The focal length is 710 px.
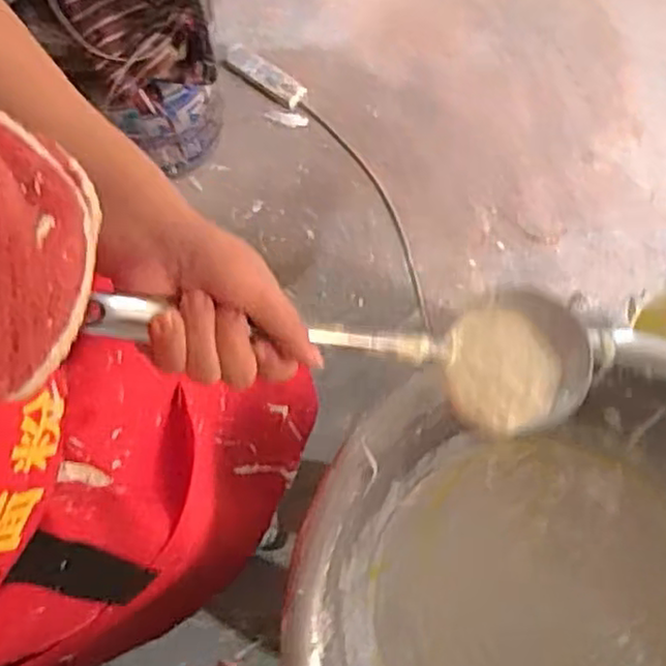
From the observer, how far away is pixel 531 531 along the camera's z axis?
2.520ft

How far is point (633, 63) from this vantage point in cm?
161.9

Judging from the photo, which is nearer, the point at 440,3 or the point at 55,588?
the point at 55,588

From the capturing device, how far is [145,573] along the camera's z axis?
486 mm

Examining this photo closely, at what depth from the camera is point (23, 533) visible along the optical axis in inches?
12.66

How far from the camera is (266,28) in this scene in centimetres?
161.1

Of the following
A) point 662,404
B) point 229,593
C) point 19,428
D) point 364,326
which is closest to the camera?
point 19,428

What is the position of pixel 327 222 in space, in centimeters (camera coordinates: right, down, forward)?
(-1.3, -24.2, 156.5)

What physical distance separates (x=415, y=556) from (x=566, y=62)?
50.65 inches

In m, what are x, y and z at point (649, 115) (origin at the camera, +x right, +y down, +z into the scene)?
(0.714, -0.490, 1.602)

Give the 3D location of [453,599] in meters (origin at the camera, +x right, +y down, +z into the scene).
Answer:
(0.129, 0.284, 0.759)

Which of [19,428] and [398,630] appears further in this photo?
[398,630]

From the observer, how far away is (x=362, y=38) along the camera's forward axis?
164.1cm

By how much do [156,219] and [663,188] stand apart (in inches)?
58.87

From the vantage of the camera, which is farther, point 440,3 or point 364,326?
point 440,3

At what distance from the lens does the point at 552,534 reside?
76.3 cm

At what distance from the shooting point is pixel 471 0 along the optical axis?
1.671 metres

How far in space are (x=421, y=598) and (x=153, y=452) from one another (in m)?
0.394

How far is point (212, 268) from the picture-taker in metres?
0.354

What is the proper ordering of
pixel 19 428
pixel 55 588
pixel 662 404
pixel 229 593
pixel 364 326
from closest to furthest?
pixel 19 428
pixel 55 588
pixel 662 404
pixel 229 593
pixel 364 326

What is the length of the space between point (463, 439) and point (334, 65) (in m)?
1.143

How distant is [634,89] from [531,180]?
12.10 inches

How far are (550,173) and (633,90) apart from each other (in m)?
0.263
